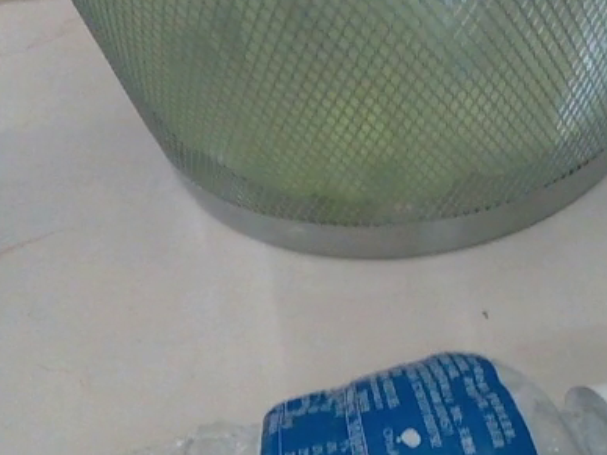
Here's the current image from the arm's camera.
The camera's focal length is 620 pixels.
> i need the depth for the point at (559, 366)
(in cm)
Roughly 17 cm.
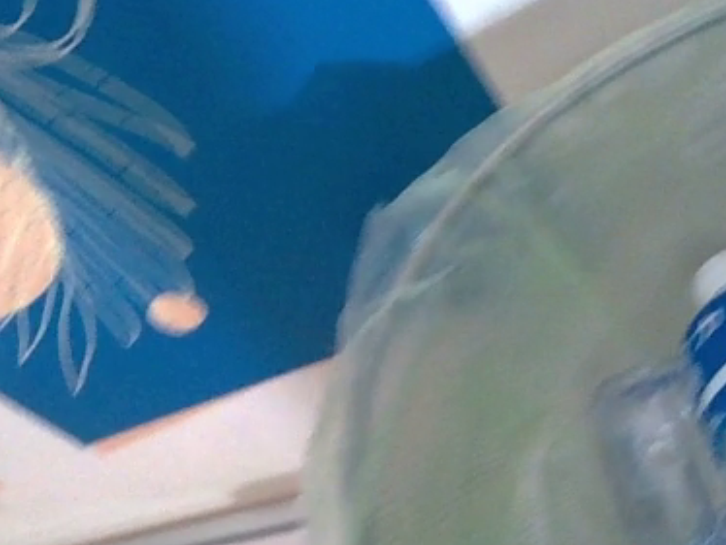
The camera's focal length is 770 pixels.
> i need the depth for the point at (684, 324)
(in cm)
Roughly 33 cm.
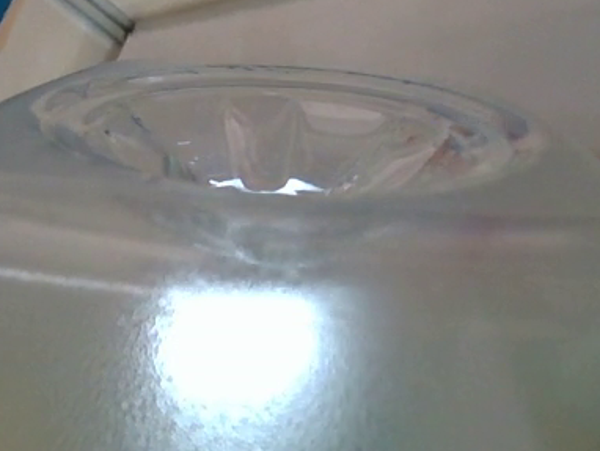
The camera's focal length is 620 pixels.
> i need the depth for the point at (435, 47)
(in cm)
Roughly 46 cm.
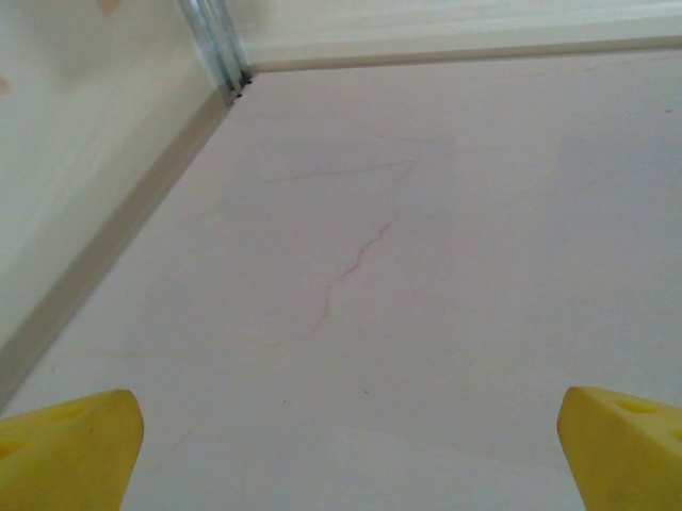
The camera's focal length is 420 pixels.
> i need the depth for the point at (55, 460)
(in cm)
Roughly 7 cm.
